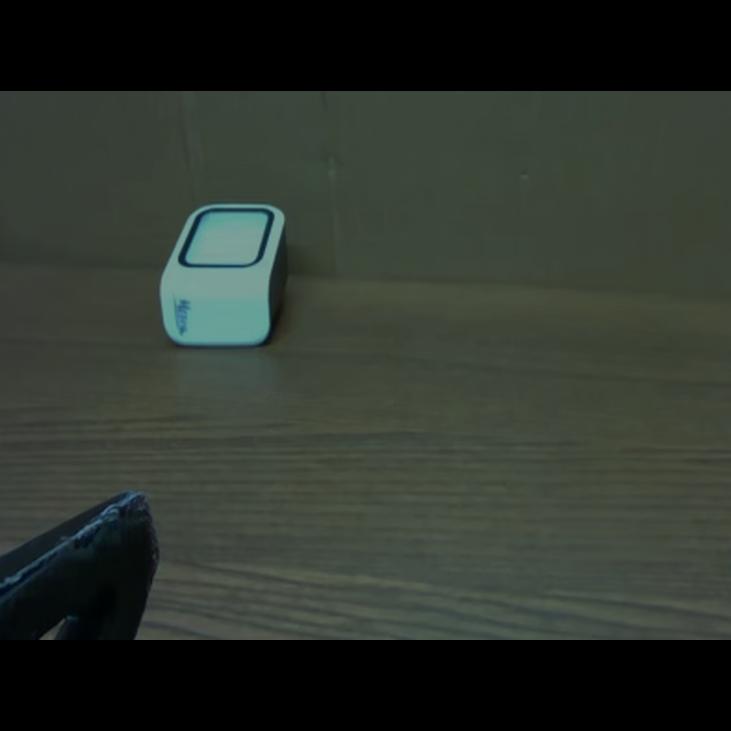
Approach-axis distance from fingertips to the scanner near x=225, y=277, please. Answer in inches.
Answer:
15.1 inches
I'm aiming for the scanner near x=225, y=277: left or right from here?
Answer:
left
